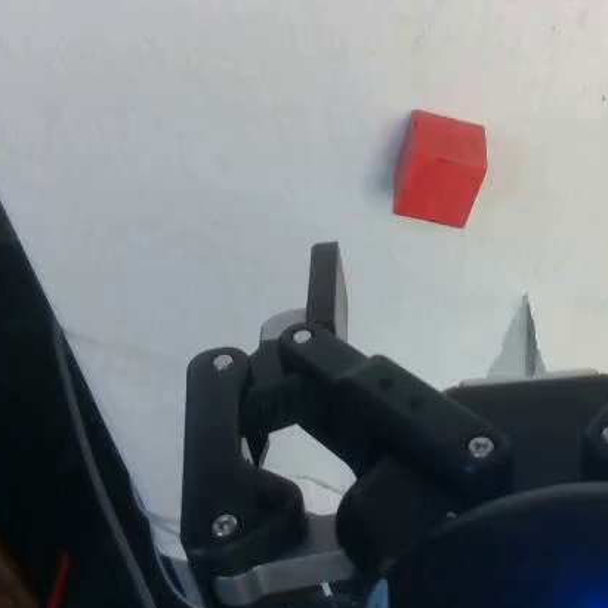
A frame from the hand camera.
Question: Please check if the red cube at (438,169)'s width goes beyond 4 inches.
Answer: nope

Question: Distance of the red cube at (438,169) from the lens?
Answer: 21.9 inches

